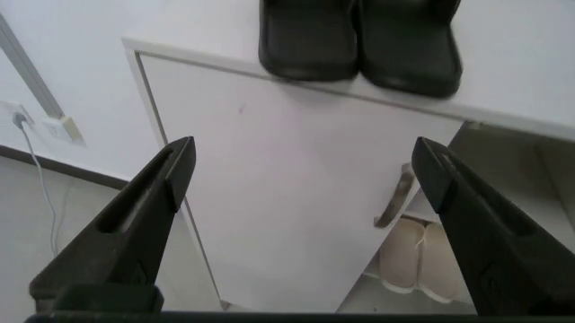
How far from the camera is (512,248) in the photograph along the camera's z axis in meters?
0.070

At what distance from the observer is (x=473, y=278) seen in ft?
0.278

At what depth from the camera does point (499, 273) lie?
0.074m

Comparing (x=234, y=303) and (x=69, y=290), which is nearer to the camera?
(x=69, y=290)

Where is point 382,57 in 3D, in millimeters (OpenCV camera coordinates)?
(71, -77, 218)

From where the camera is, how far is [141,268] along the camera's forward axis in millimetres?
78

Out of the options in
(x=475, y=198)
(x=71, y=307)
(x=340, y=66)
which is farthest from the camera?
(x=340, y=66)

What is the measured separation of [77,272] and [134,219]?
0.018 m

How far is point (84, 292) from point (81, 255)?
0.013 meters

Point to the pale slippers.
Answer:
[418,260]

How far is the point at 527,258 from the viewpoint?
6.8 cm

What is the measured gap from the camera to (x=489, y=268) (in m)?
0.078

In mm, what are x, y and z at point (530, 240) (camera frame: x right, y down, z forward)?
(61, 20, 72)

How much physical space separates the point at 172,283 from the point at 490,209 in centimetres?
82.2

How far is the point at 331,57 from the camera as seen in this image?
0.217 m

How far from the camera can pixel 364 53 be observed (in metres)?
0.222

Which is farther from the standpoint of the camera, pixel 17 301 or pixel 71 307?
pixel 17 301
